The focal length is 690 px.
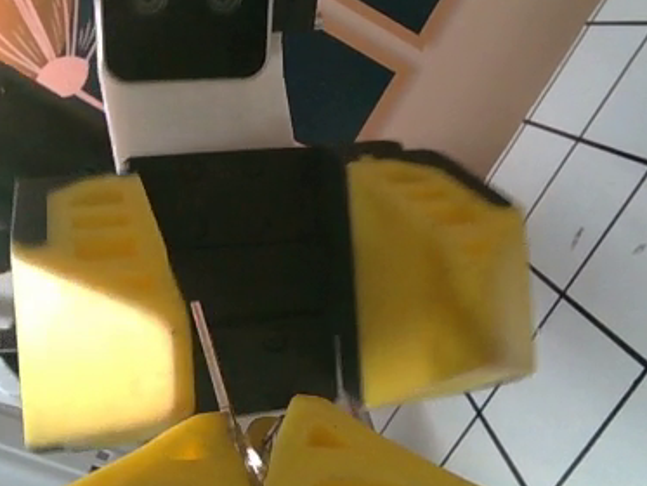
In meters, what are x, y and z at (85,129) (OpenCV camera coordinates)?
(-0.087, -0.042, 0.242)

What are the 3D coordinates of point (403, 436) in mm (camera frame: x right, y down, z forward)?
(63, 155, 576)

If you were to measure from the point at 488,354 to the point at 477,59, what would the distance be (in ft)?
2.06

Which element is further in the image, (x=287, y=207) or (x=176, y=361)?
(x=287, y=207)

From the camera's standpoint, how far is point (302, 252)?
180 mm

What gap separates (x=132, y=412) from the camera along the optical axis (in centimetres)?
9.9

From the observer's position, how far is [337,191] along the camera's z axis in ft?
0.56

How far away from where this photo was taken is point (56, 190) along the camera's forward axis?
13.8 centimetres

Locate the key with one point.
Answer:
(215, 372)

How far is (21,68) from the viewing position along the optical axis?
656 mm

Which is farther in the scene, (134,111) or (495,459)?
(495,459)

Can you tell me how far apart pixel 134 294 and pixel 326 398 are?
0.09 metres

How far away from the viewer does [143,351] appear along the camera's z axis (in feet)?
0.32

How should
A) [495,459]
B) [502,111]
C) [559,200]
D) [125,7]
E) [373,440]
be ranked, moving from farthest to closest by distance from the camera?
[502,111], [559,200], [495,459], [125,7], [373,440]

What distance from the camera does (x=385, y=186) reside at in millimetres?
149

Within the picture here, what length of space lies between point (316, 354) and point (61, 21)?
0.59 metres

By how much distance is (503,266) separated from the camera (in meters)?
0.12

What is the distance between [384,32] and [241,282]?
0.56 metres
